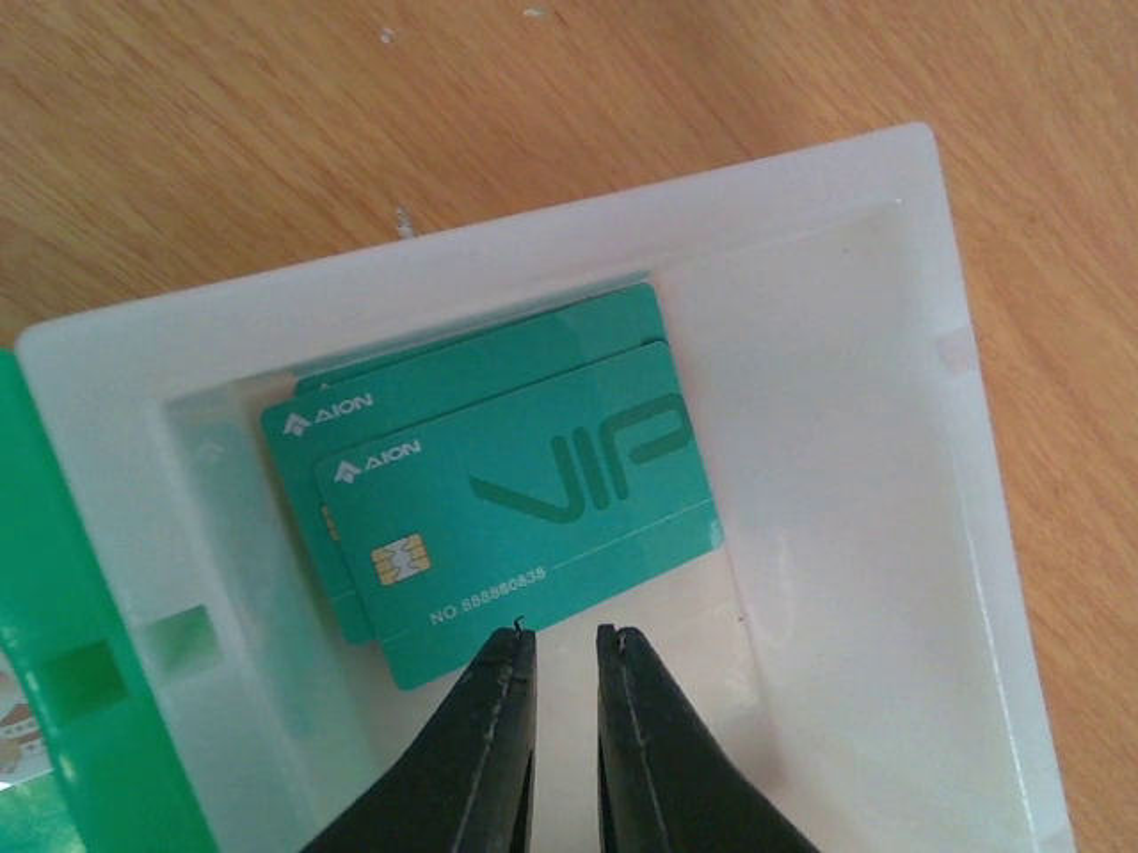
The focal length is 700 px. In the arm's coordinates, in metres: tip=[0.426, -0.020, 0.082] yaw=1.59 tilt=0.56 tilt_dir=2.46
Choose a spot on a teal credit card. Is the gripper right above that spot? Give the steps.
Teal credit card: at (536, 502)
Spot straight below the gripper: (461, 563)
Gap right in the image ≈ 0.017 m
Gap up in the image ≈ 0.013 m
Image right, in the arm's axes = (cos(yaw), sin(yaw)) = (cos(1.59), sin(1.59)) = (-0.019, 1.000)
Image up, in the arm's axes = (-sin(yaw), cos(yaw)) = (-1.000, -0.019)
Move = gap right × image right + gap up × image up = 0.017 × (-0.019, 1.000) + 0.013 × (-1.000, -0.019) = (-0.013, 0.017) m
New position = tip + move = (0.426, -0.020) + (-0.013, 0.017) = (0.413, -0.003) m
Distance to move = √((-0.013)² + 0.017²) = 0.021 m
Lined up (within 0.02 m)? 0.021 ≥ 0.02, so no
